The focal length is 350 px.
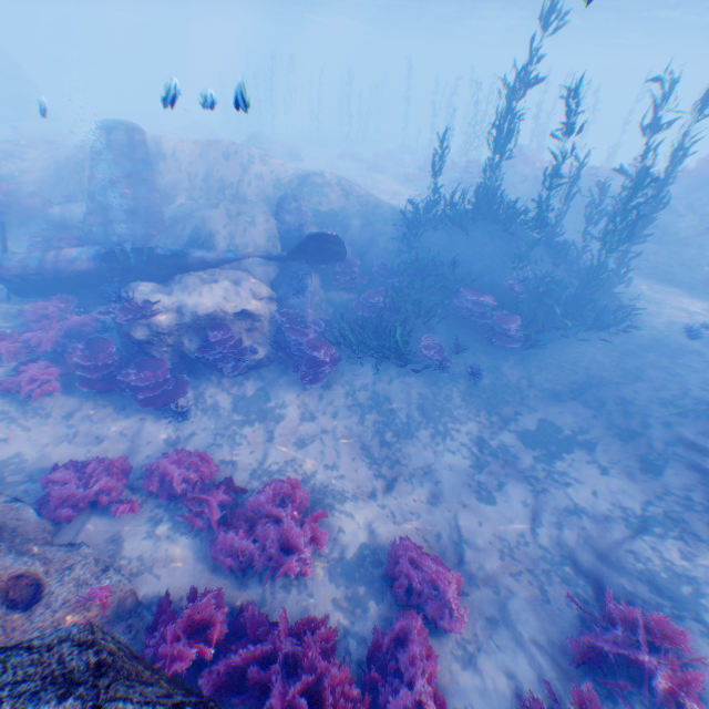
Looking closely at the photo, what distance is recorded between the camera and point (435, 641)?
5344mm

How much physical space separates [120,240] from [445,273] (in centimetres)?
1157

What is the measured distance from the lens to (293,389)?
1037cm

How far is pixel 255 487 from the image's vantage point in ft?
25.4

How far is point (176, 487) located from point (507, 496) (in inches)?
270

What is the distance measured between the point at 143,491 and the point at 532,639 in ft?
24.5

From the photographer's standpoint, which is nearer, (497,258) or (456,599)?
(456,599)

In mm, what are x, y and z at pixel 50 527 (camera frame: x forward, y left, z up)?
(6090, 5224, -2978)

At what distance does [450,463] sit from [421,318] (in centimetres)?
524

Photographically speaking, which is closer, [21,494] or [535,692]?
[535,692]

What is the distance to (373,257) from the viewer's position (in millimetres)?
13586

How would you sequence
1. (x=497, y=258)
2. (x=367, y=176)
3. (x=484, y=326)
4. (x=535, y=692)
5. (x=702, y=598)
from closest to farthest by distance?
(x=535, y=692) < (x=702, y=598) < (x=484, y=326) < (x=497, y=258) < (x=367, y=176)

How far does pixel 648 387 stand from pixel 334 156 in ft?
116

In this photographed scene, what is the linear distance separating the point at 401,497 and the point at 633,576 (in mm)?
4145

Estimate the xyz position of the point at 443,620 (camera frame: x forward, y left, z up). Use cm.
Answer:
(542, -136, -407)

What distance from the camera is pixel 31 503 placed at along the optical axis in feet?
20.3

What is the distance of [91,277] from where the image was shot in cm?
1105

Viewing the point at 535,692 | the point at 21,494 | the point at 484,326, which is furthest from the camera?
the point at 484,326

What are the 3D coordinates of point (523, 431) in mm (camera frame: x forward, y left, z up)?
(8703, -4148, -1890)

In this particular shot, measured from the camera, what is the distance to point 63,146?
19.9 meters

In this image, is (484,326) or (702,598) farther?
(484,326)

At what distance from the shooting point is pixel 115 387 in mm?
9000

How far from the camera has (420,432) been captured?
9.26m
